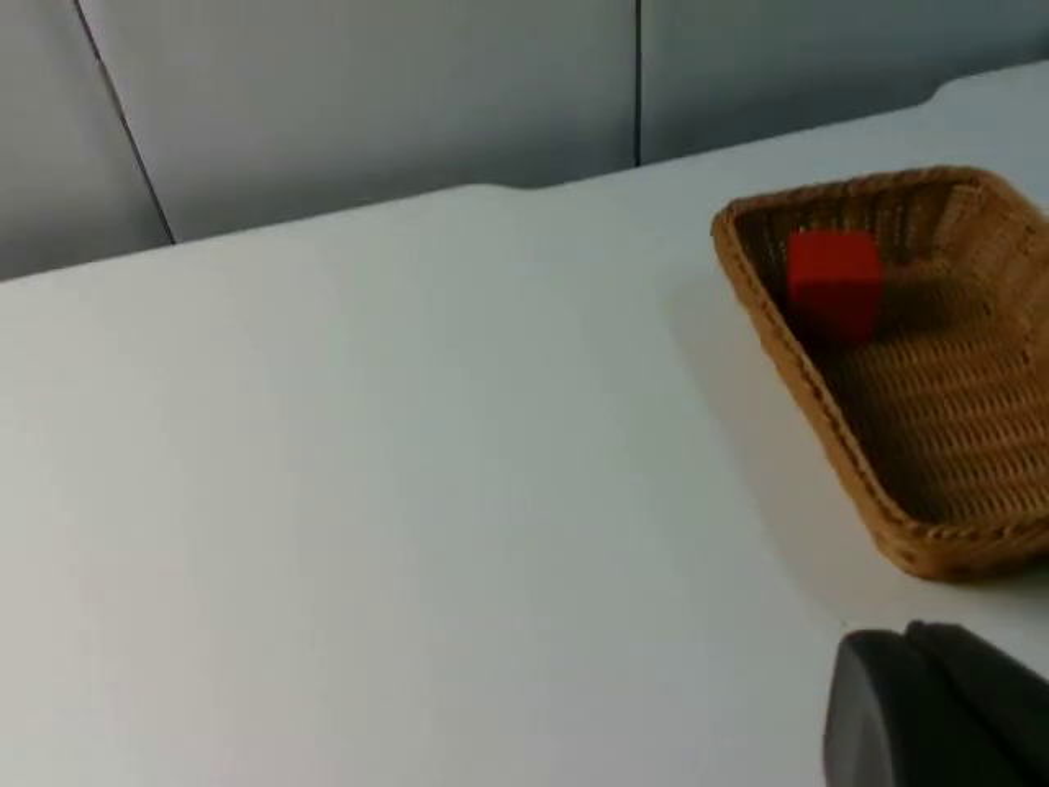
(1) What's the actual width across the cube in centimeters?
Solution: Best guess: 5 centimetres.
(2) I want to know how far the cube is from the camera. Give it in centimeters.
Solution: About 59 centimetres from the camera.
